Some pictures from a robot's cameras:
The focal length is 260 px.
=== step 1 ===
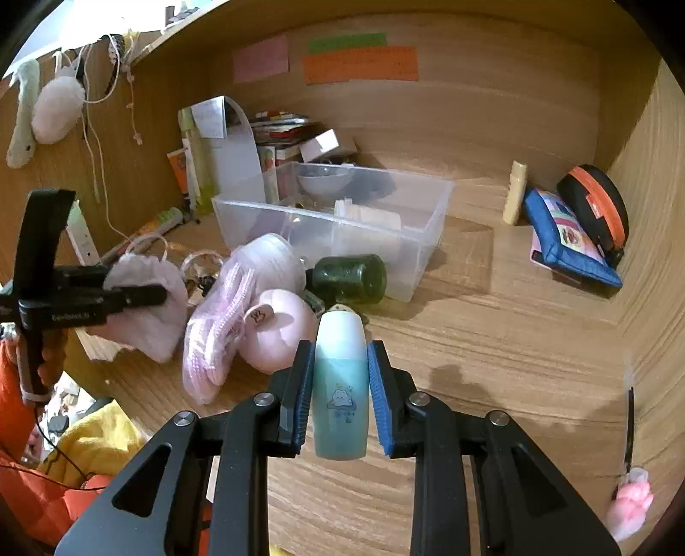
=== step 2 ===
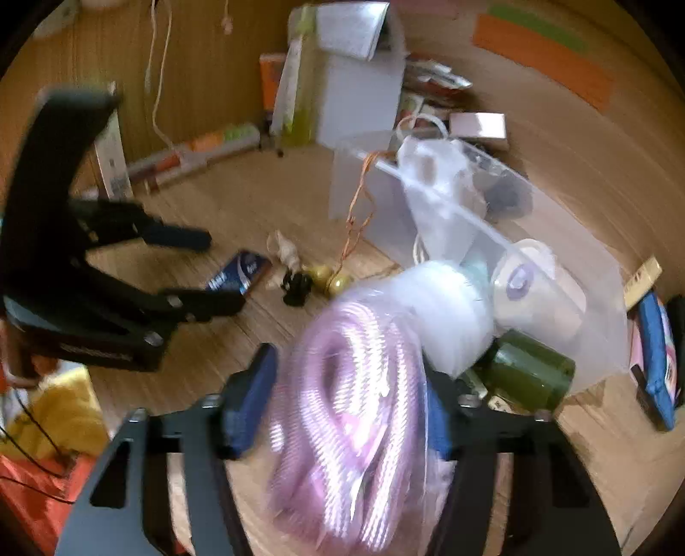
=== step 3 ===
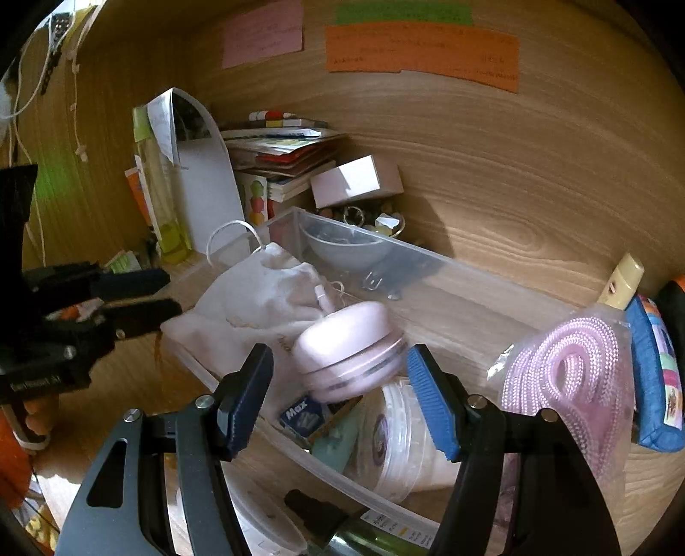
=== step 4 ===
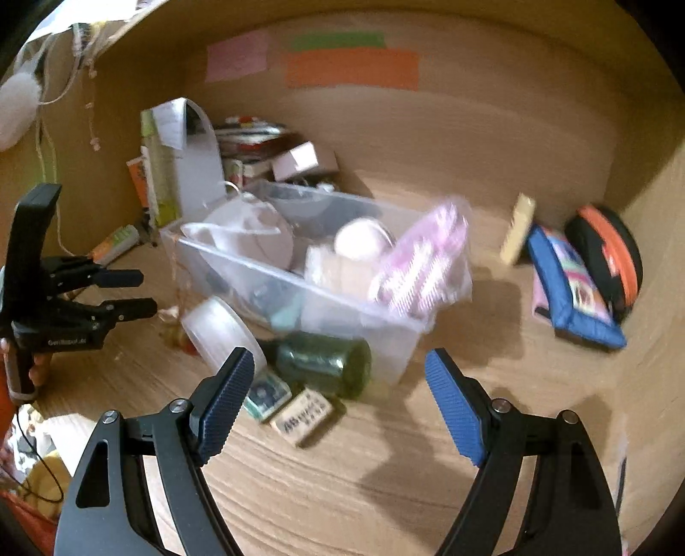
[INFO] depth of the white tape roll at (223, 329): 6.0 inches
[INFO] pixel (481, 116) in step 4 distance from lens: 10.4 inches
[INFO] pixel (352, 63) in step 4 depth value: 10.9 inches
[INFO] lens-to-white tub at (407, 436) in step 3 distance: 3.7 inches
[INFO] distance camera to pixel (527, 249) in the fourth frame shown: 12.3 inches
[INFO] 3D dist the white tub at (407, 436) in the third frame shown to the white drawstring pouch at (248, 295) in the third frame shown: 4.5 inches
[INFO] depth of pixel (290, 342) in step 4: 6.7 inches
